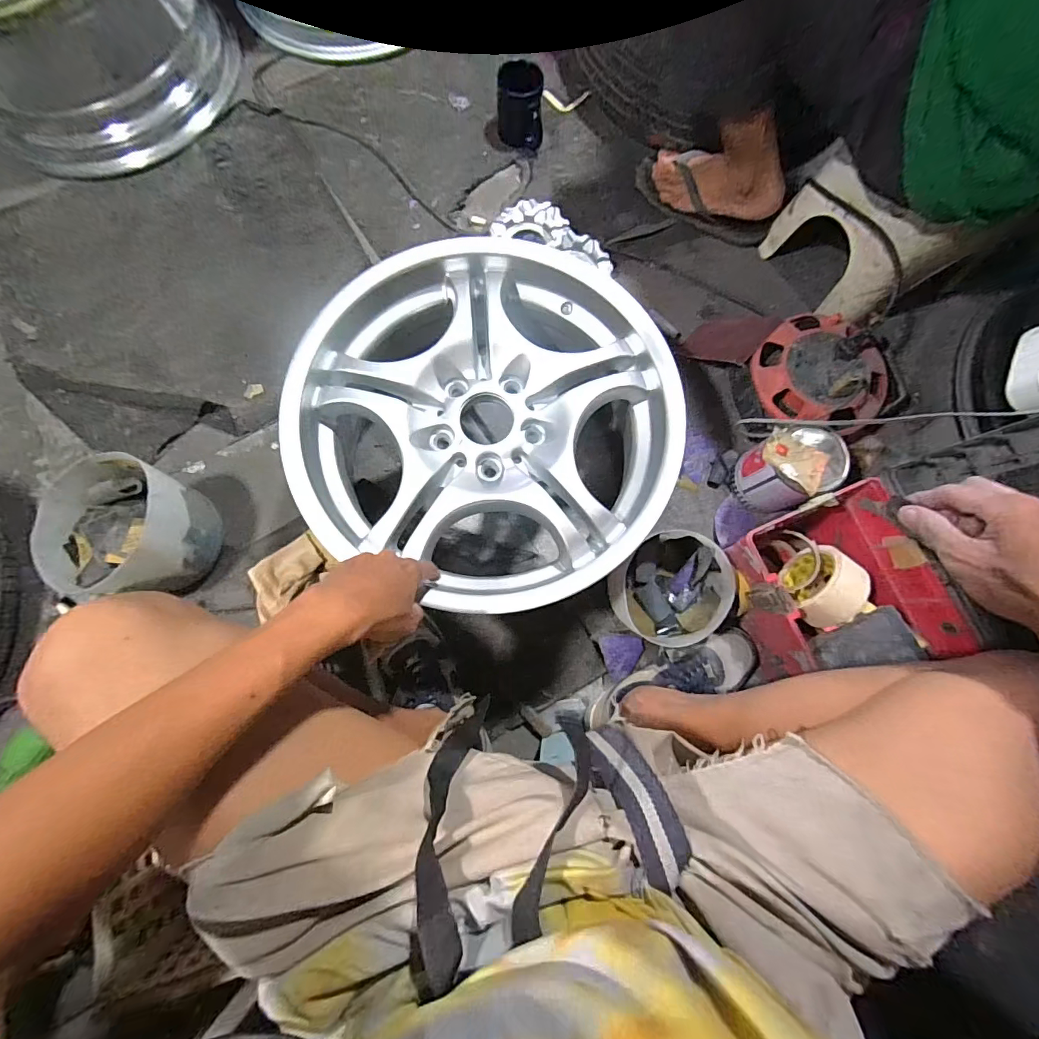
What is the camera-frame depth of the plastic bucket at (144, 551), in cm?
63.1
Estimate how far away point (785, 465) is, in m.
0.624
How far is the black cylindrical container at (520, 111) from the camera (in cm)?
82.1
